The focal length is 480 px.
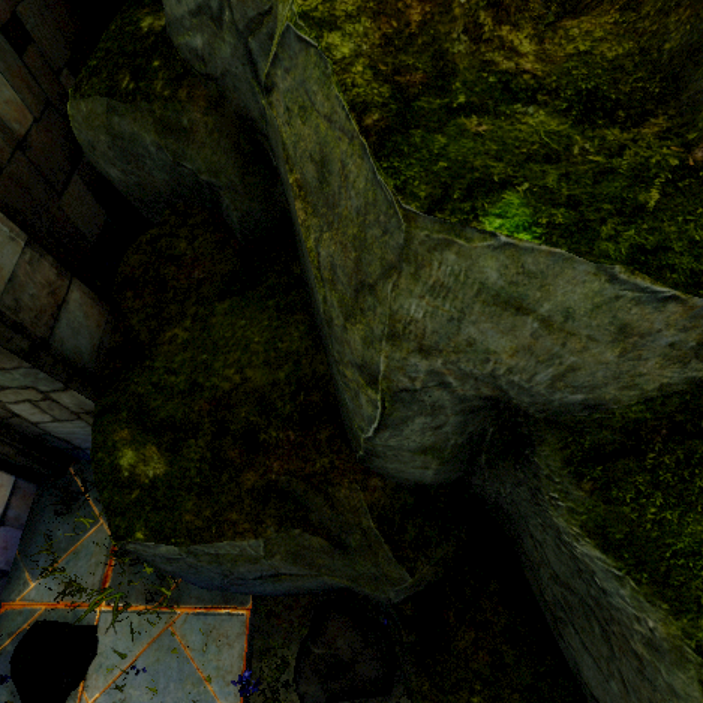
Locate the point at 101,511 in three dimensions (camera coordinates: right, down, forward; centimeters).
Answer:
(-202, 128, 374)

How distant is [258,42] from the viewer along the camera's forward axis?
229 cm

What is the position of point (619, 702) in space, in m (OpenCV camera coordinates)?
(0.95, 1.25, 1.89)

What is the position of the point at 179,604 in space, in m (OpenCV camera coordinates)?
(-1.27, 1.84, 3.49)

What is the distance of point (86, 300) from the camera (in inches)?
115

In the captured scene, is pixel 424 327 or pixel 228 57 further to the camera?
pixel 228 57

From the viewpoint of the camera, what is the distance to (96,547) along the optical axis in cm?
370

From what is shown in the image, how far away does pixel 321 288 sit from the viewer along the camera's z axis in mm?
2034

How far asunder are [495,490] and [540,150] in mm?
1657

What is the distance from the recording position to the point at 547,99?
154 cm

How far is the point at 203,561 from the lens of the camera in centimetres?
274

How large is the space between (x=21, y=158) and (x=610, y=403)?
4860 mm

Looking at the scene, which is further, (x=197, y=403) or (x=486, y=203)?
(x=197, y=403)

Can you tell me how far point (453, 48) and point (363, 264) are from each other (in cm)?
77

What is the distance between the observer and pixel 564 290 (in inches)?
55.1

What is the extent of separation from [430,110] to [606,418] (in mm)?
1135

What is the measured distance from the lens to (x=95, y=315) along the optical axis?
300cm

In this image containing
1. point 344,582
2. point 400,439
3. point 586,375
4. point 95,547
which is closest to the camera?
point 586,375

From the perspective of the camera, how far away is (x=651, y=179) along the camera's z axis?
1.44 meters

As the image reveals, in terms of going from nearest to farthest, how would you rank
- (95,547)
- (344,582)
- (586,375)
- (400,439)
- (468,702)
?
(586,375) < (400,439) < (468,702) < (344,582) < (95,547)

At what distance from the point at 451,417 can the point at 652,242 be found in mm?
967

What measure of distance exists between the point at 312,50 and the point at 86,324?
2208 millimetres

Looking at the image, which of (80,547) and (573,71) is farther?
(80,547)
